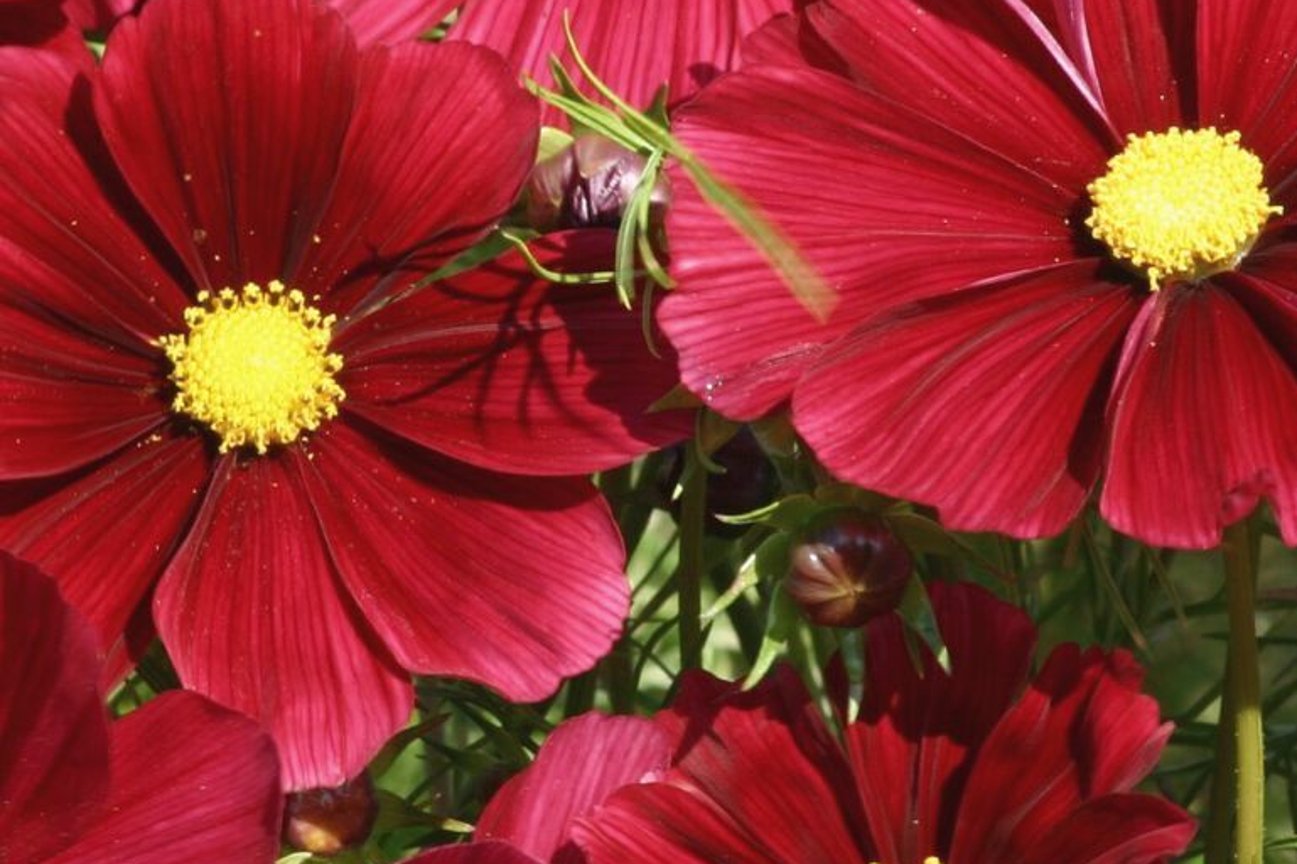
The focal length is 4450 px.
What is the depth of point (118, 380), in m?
0.357
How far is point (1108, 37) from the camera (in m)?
0.354
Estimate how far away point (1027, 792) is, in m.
0.340
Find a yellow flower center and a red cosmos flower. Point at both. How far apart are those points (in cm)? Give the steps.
Yellow flower center: at (253, 365), depth ≈ 35.0 cm
Red cosmos flower: at (1154, 194), depth ≈ 34.4 cm
Offset in the image plane ≈ 7.2 cm
Depth offset = 35.0 - 34.4 = 0.6 cm
Distance = √(offset in the image plane² + depth offset²) = √(7.2² + 0.6²) = 7.2 cm
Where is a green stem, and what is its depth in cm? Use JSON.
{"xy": [1243, 760], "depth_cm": 33.8}
